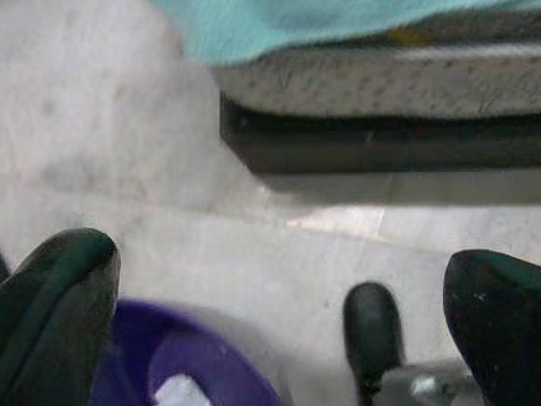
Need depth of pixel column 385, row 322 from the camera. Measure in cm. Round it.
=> About 57 cm.
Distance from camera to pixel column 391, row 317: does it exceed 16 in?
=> Yes.
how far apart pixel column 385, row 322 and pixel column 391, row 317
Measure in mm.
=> About 10 mm.
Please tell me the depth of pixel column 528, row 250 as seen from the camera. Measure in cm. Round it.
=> About 63 cm.
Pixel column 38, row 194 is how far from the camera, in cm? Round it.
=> About 72 cm.
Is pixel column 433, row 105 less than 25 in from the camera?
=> Yes.
